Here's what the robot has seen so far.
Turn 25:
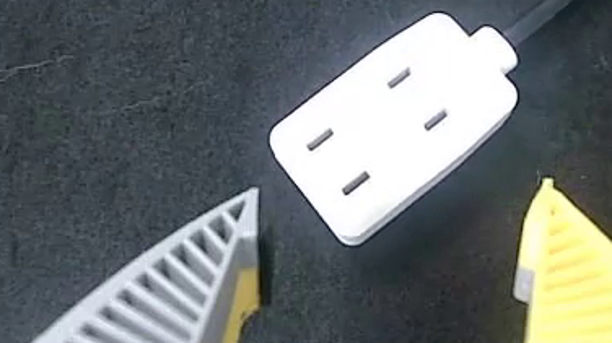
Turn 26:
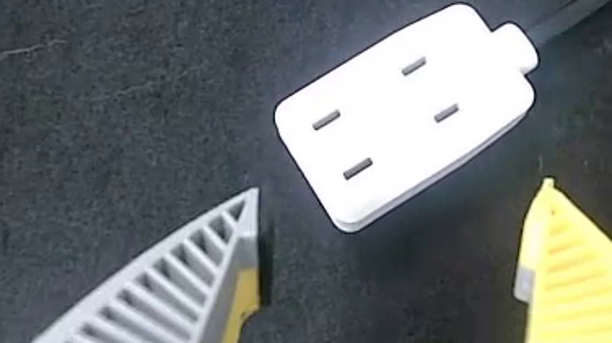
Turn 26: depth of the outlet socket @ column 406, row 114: 6.0 in
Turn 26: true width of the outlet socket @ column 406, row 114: 1.2 in
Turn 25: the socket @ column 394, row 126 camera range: 6.1 in
